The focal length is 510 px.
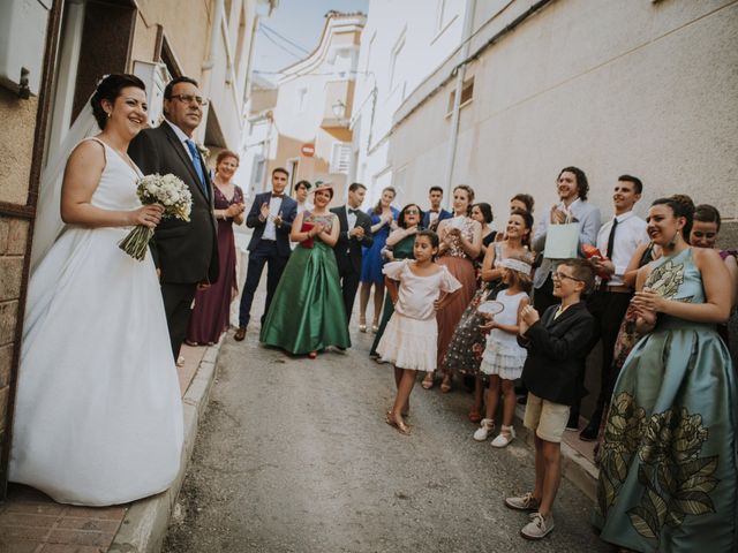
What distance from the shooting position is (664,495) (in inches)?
111

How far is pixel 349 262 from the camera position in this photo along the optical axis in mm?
7027

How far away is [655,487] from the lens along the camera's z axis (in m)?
2.86

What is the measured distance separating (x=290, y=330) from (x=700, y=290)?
4540 mm

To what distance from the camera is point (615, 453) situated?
3094 mm

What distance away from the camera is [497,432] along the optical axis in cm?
470

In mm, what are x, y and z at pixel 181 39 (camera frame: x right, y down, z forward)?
(-2303, -2912, 6270)

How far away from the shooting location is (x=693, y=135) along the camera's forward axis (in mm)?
4398

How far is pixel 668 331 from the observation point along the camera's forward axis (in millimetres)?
3047

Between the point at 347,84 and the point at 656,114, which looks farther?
the point at 347,84

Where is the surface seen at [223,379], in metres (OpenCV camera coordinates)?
(-1.48, 1.04, 5.16)

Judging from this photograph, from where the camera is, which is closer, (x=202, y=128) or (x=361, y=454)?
(x=361, y=454)

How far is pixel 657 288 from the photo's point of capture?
3115mm

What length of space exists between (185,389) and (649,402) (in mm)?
3268

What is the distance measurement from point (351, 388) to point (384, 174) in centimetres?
1122

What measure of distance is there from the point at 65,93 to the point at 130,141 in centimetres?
161

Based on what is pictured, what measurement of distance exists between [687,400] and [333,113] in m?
25.4

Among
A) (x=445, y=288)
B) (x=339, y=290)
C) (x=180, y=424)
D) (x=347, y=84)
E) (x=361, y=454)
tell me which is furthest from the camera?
(x=347, y=84)

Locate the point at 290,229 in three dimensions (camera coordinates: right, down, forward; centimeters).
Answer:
(-105, -62, 675)

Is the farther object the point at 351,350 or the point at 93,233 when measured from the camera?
the point at 351,350

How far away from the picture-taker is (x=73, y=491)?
2250 mm

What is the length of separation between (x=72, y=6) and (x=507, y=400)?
15.6 feet

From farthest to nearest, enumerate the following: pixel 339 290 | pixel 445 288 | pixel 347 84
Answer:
pixel 347 84 → pixel 339 290 → pixel 445 288
